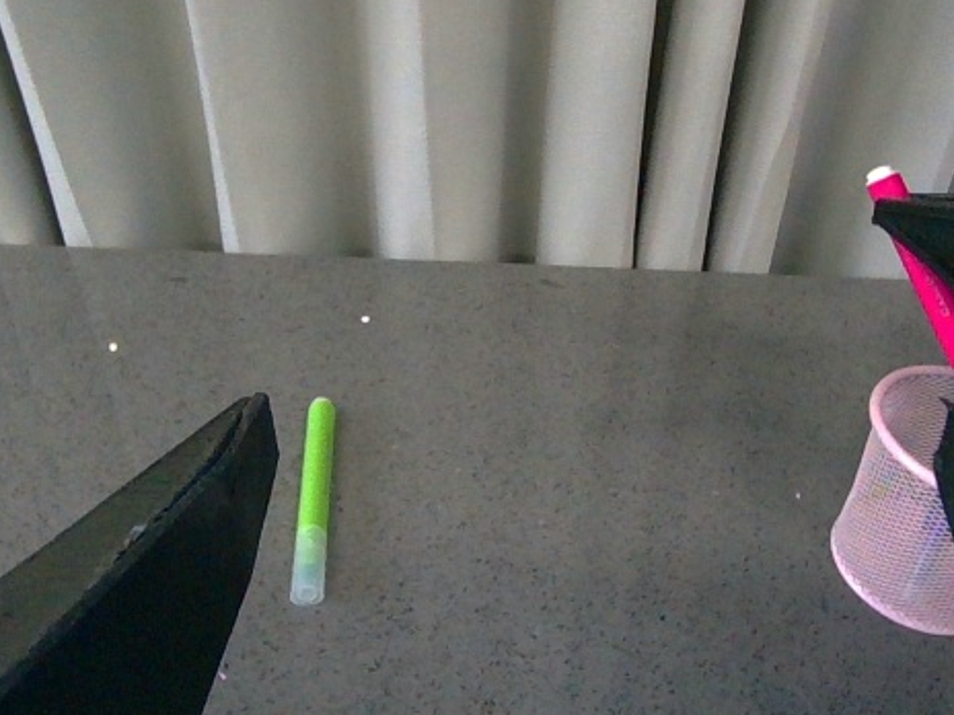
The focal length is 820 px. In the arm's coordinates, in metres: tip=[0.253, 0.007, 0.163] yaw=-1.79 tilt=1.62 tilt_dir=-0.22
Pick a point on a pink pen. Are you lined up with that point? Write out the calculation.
Pink pen: pixel (936, 288)
Going straight down, the gripper lands: below the picture
Error right in the picture ≈ 0.166 m
Error up in the picture ≈ 0.212 m
Picture right, in the arm's axes = (cos(yaw), sin(yaw)) = (cos(-1.79), sin(-1.79)) = (-0.217, -0.976)
Picture up, in the arm's axes = (-sin(yaw), cos(yaw)) = (0.976, -0.217)
Move = error right × picture right + error up × picture up = 0.166 × (-0.217, -0.976) + 0.212 × (0.976, -0.217) = (0.171, -0.208) m
Target = tip + move = (0.253, 0.007) + (0.171, -0.208) = (0.424, -0.201) m
Length of the move = √(0.171² + (-0.208)²) = 0.269 m
Lined up (within 0.02 m)? 0.269 ≥ 0.02, so no
